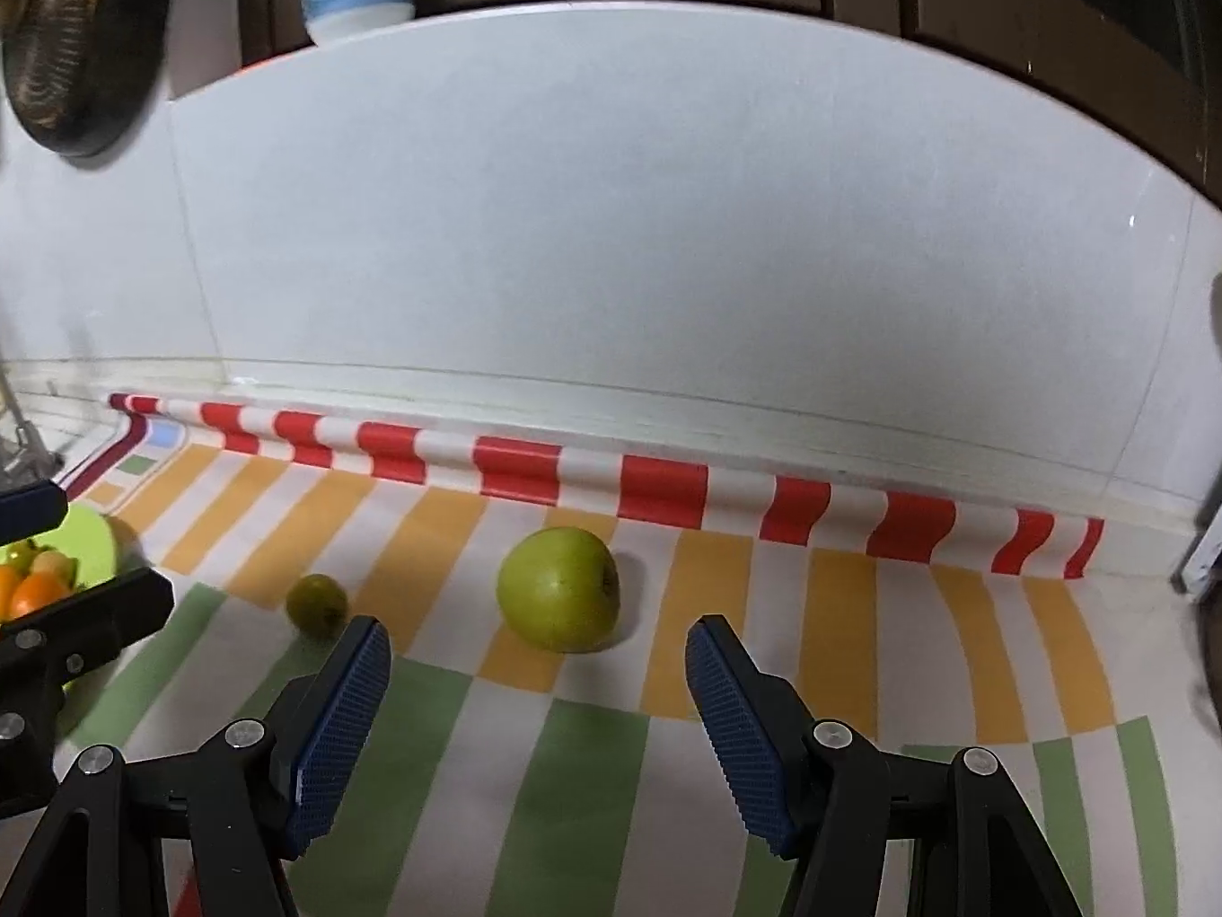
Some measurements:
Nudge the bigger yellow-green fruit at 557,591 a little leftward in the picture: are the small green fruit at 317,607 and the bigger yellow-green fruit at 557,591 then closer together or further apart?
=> Closer together
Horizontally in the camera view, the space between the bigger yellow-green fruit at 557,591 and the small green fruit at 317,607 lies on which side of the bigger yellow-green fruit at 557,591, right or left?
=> Left
